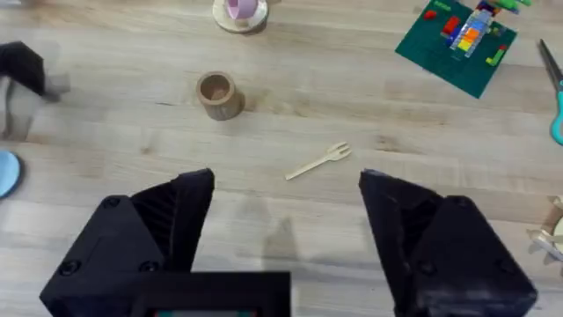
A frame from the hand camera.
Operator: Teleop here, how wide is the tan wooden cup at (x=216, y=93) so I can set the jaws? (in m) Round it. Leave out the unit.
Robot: 0.06
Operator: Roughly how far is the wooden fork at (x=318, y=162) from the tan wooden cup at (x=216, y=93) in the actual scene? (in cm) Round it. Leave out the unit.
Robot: 19
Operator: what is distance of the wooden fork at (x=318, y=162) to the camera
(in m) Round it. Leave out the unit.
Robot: 0.49
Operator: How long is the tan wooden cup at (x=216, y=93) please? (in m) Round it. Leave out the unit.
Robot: 0.08
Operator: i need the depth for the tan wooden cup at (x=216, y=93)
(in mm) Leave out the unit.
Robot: 511
